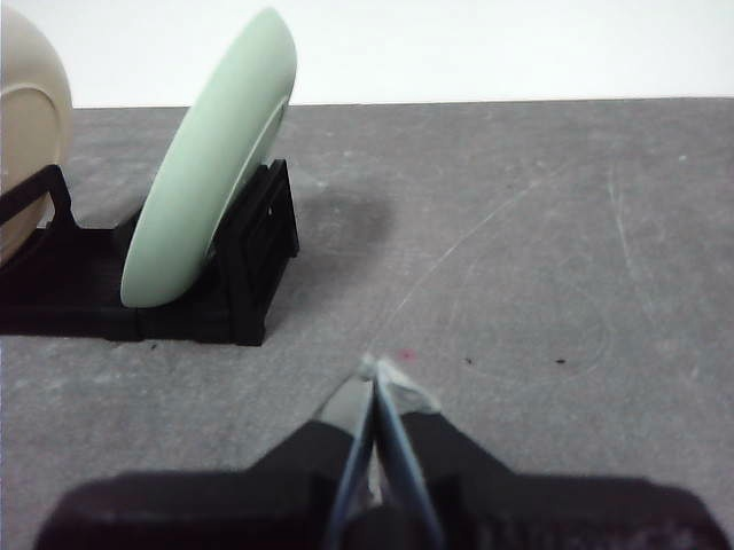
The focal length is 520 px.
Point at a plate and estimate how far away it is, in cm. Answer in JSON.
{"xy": [225, 134], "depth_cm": 23.8}
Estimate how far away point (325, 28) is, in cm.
68.3
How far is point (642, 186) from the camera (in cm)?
48.1
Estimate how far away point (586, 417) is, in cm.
26.6
